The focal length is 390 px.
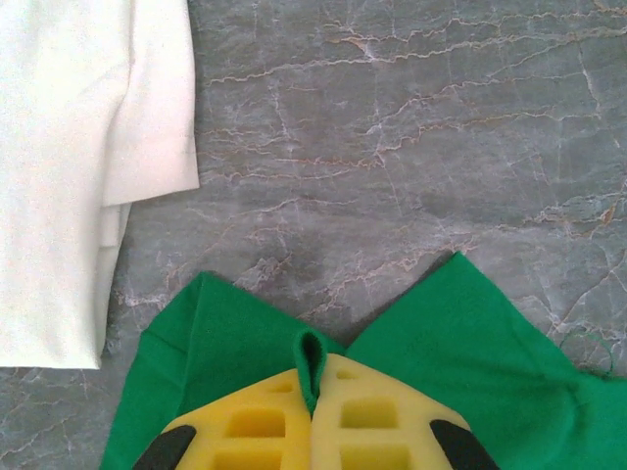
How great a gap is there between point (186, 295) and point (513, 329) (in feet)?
0.440

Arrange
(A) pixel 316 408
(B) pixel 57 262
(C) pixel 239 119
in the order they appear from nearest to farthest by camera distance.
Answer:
(A) pixel 316 408 < (B) pixel 57 262 < (C) pixel 239 119

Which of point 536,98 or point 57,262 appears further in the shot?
point 536,98

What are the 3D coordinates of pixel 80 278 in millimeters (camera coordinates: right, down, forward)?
(-83, 16, 140)

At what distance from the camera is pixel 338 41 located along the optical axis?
166mm

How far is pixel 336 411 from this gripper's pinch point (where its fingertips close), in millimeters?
26

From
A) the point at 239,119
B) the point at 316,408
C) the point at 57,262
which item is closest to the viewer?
the point at 316,408

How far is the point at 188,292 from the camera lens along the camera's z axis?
0.507 ft

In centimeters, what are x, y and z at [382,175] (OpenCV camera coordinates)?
(3.1, -2.6, 16.4)

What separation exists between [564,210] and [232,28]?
0.538 ft

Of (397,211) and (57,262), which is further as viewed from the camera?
(397,211)

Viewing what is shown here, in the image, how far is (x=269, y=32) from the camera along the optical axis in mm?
164

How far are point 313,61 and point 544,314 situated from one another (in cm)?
14.7

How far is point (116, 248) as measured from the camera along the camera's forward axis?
0.494 feet

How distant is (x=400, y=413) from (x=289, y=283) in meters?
0.096

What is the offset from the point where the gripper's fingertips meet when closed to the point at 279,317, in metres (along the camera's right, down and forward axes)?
(-0.013, -0.002, 0.059)

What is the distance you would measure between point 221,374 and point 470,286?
0.106m

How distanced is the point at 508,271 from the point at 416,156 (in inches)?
2.50

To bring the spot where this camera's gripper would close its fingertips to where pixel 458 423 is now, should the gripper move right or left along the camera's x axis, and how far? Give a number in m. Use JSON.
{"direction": "right", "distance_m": 0.023}

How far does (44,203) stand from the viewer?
13.9 centimetres

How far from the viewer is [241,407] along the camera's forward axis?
0.071m

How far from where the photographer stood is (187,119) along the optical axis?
15.2 cm

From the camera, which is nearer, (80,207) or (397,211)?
(80,207)

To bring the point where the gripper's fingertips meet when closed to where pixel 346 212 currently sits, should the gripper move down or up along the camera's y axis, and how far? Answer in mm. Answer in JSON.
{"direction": "up", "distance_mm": 44}

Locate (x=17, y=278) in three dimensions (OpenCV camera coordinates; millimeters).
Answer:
(-105, 15, 138)

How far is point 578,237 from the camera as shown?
167 mm

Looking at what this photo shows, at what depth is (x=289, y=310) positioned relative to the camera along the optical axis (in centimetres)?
15.8
